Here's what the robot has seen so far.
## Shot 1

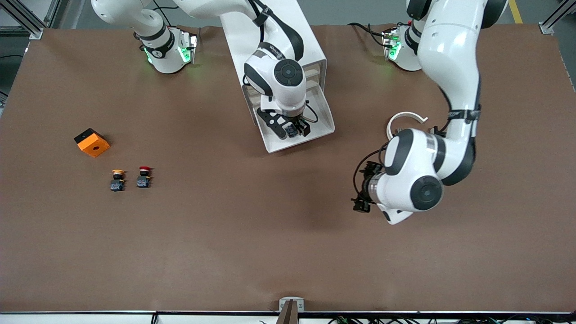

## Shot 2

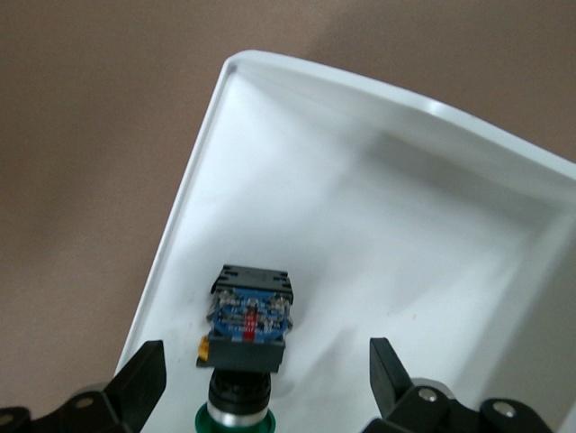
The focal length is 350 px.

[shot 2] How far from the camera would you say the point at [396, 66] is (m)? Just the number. 0.233
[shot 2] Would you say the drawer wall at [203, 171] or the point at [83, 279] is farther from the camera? point at [83, 279]
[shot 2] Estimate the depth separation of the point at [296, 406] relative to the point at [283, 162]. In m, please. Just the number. 0.025
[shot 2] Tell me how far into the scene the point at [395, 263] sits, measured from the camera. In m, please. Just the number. 0.179
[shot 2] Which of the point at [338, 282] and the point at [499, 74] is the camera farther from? point at [499, 74]
